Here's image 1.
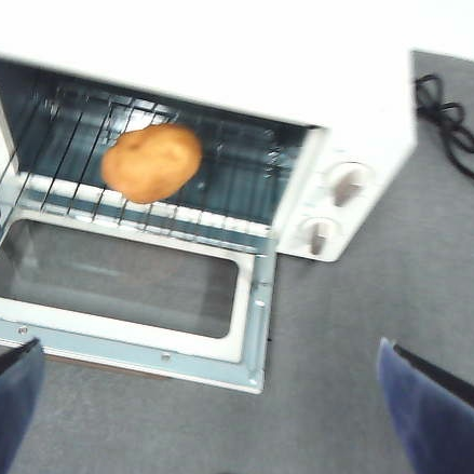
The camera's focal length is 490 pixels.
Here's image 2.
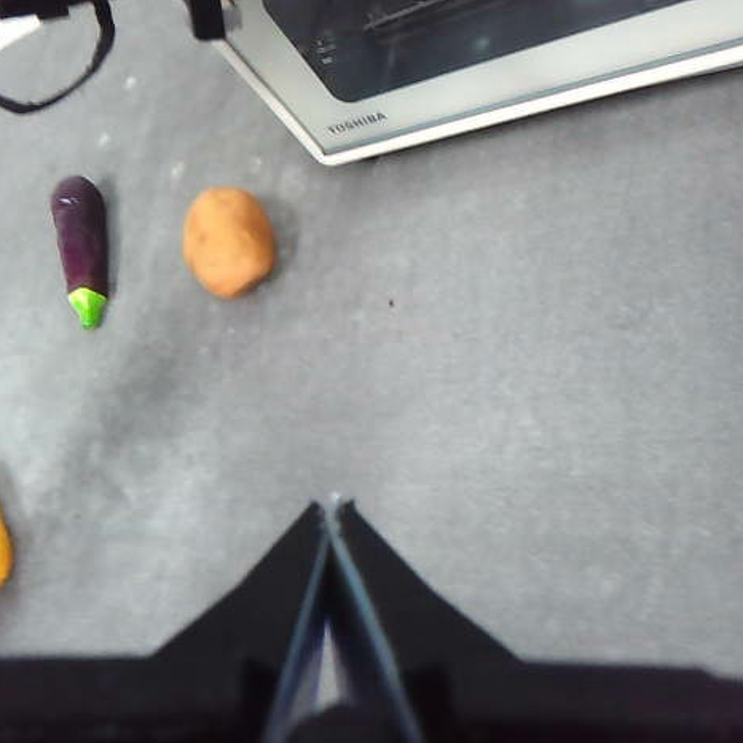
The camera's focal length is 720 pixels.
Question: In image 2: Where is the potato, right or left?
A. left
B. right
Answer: A

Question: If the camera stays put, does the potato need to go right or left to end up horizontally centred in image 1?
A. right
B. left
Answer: A

